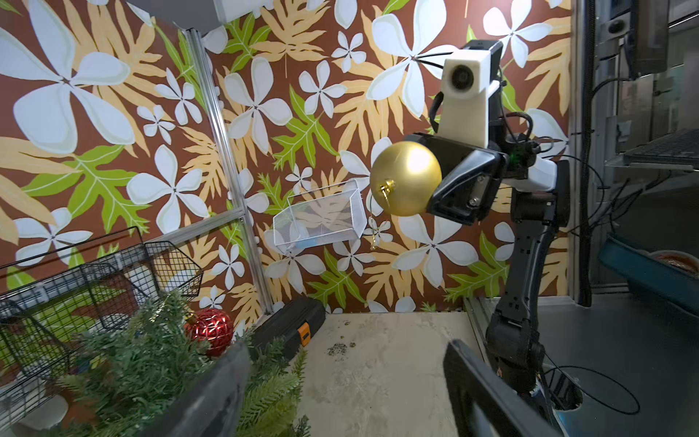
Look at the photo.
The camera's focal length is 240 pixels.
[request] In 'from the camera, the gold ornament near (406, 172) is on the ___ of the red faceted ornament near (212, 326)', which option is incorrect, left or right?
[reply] left
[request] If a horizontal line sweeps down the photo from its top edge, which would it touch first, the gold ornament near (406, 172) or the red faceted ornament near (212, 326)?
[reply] the gold ornament
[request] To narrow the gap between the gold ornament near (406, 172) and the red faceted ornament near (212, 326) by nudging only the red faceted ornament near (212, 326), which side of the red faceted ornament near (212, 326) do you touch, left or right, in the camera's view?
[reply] left
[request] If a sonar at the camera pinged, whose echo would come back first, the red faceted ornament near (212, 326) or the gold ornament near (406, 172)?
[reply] the gold ornament
